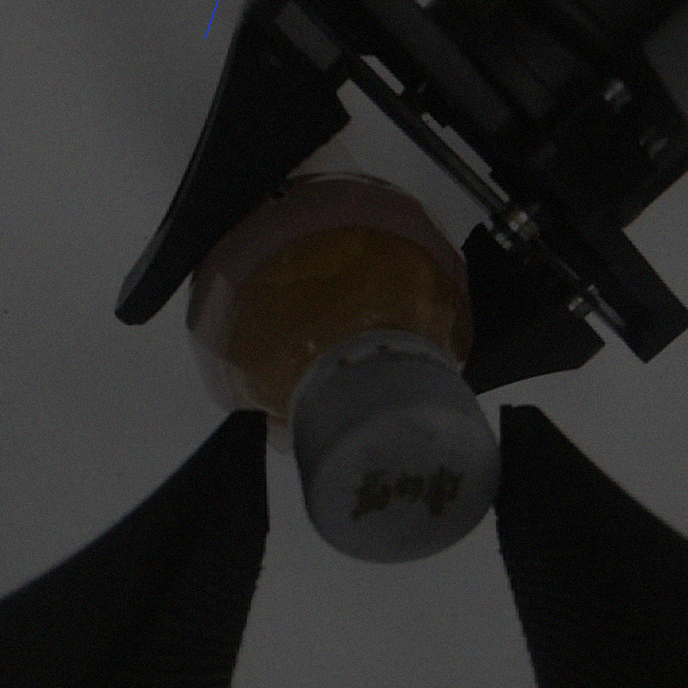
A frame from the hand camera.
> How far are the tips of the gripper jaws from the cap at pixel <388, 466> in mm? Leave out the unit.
22
